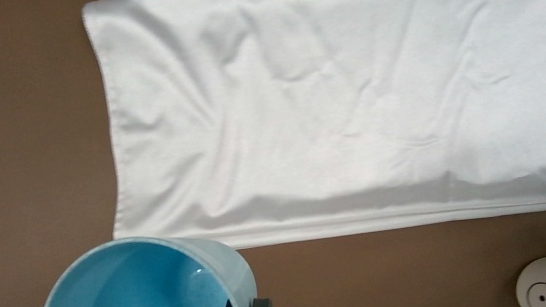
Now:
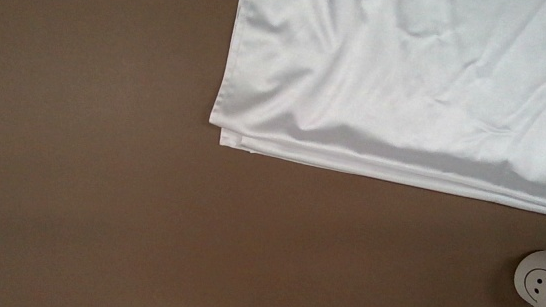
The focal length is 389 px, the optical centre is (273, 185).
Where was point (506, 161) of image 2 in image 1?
[448, 172]
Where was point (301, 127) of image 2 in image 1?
[211, 214]
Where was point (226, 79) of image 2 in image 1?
[121, 192]
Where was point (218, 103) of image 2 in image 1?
[119, 220]
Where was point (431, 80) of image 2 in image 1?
[330, 118]
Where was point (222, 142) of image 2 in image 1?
hidden
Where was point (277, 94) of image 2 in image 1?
[175, 190]
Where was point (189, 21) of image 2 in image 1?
[68, 149]
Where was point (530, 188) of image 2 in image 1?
[488, 192]
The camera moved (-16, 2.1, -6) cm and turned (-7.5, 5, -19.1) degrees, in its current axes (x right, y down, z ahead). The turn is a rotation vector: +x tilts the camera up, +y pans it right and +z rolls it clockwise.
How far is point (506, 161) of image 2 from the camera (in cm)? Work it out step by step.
In image 1: (448, 172)
Lens distortion: small
Without the rotation = (448, 172) rotated by (7.5, -5, 19.1) degrees = (413, 174)
Shift in x = 413 - 506 = -93 px
Pixels from centre = 413 - 273 = 140 px
Depth = (focal length * move right - pixels from centre * move ahead) / shift = (389 * (-16) - 140 * (-6)) / (-93) = (-6224 - (-840)) / (-93) = -5384 / (-93) = 57.9 cm
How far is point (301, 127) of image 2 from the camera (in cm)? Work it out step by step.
In image 1: (211, 214)
Lens distortion: small
Without the rotation = (211, 214) rotated by (7.5, -5, 19.1) degrees = (178, 136)
Shift in x = 178 - 301 = -123 px
Pixels from centre = 178 - 273 = -95 px
Depth = (focal length * move right - pixels from centre * move ahead) / shift = (389 * (-16) - (-95) * (-6)) / (-123) = (-6224 - 570) / (-123) = -6794 / (-123) = 55.2 cm
